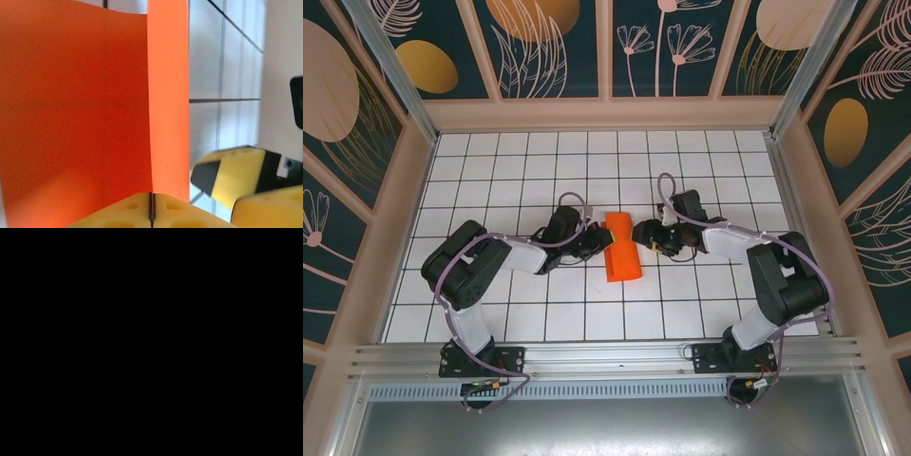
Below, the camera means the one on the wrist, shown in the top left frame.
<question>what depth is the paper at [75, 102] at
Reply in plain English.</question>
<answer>Maybe 113 mm.</answer>
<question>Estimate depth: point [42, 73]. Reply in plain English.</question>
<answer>The depth is 97 mm.</answer>
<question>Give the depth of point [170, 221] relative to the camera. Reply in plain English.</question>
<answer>Somewhere near 70 mm.</answer>
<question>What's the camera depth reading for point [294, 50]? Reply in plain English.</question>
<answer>Close to 558 mm.</answer>
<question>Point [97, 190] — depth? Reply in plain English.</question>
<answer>Looks like 129 mm.</answer>
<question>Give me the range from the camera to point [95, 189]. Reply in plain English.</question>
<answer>128 mm, roughly.</answer>
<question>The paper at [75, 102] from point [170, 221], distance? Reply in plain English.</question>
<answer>About 69 mm.</answer>
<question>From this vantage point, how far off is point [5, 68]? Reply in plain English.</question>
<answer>Around 85 mm.</answer>
